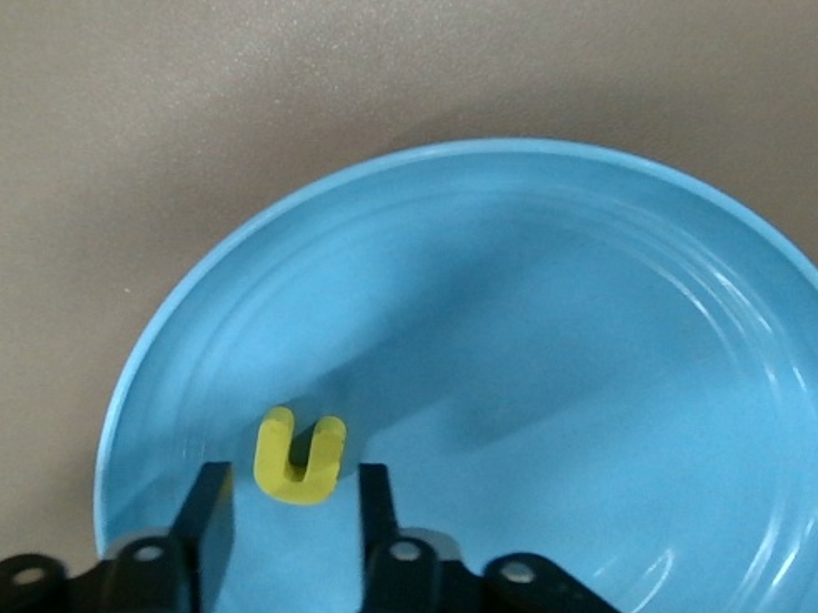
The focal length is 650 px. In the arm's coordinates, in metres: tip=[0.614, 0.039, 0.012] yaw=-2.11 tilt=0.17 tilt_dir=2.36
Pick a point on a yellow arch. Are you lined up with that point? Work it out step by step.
Yellow arch: pixel (297, 488)
Spot straight below the gripper: (295, 483)
Error right in the image ≈ 0.000 m
Error up in the image ≈ -0.001 m
Image right, in the arm's axes = (cos(yaw), sin(yaw)) = (cos(-2.11), sin(-2.11)) = (-0.513, -0.858)
Image up, in the arm's axes = (-sin(yaw), cos(yaw)) = (0.858, -0.513)
Move = error right × image right + error up × image up = 0.000 × (-0.513, -0.858) + (-0.001) × (0.858, -0.513) = (-0.001, 0.001) m
Goal = tip + move = (0.614, 0.039) + (-0.001, 0.001) = (0.613, 0.040) m
Distance to move = √((-0.001)² + 0.001²) = 0.001 m
Lined up (within 0.02 m)? 0.001 < 0.02, so yes
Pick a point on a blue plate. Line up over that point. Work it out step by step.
Blue plate: pixel (595, 347)
Spot straight below the gripper: (295, 483)
Error right in the image ≈ 0.078 m
Error up in the image ≈ 0.035 m
Image right, in the arm's axes = (cos(yaw), sin(yaw)) = (cos(-2.11), sin(-2.11)) = (-0.513, -0.858)
Image up, in the arm's axes = (-sin(yaw), cos(yaw)) = (0.858, -0.513)
Move = error right × image right + error up × image up = 0.078 × (-0.513, -0.858) + 0.035 × (0.858, -0.513) = (-0.010, -0.085) m
Goal = tip + move = (0.614, 0.039) + (-0.010, -0.085) = (0.604, -0.046) m
Distance to move = √((-0.010)² + (-0.085)²) = 0.086 m
Lined up before moving (within 0.02 m)? 0.086 ≥ 0.02, so no
